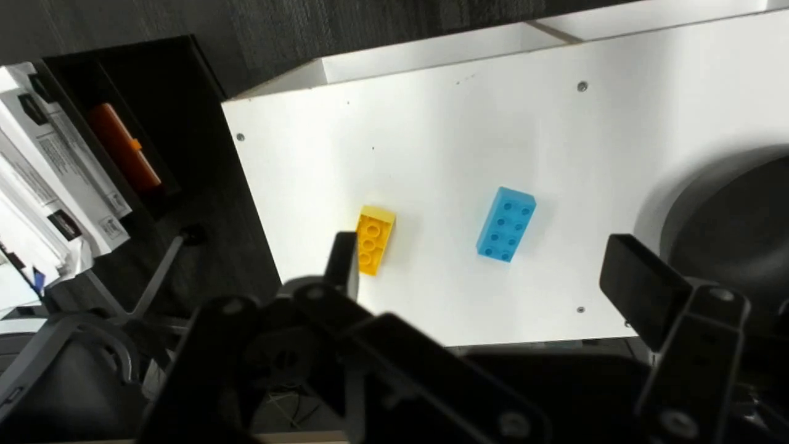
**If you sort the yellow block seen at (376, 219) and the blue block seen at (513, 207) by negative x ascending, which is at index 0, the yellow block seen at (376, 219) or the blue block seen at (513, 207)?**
the blue block

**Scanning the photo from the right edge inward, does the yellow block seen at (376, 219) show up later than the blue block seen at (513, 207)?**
yes

